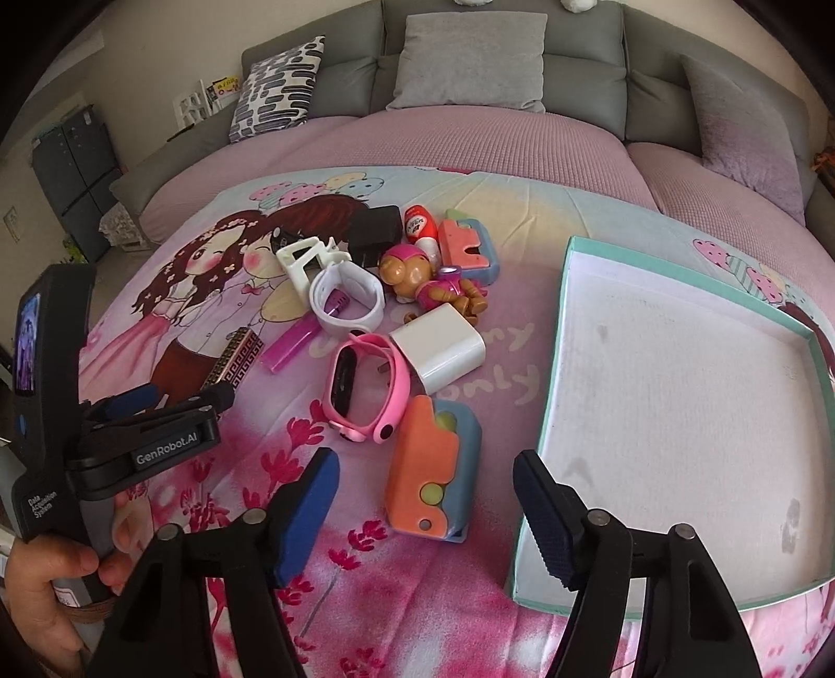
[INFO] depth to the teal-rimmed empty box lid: 153 millimeters
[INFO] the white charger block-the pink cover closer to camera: The white charger block
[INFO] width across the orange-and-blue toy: 41 millimeters
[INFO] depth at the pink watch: 192 millimeters
